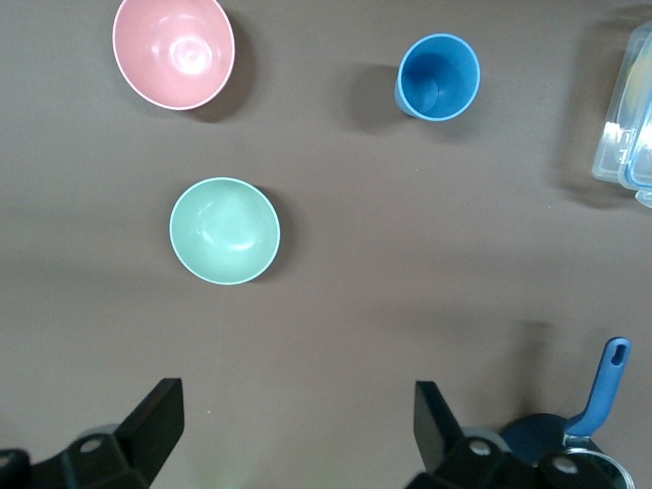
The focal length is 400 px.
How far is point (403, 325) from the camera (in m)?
0.58
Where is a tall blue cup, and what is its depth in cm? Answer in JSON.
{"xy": [438, 82], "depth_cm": 48.7}
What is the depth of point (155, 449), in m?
0.12
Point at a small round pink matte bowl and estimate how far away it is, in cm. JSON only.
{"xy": [173, 45], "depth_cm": 47.4}
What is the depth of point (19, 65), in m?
0.49
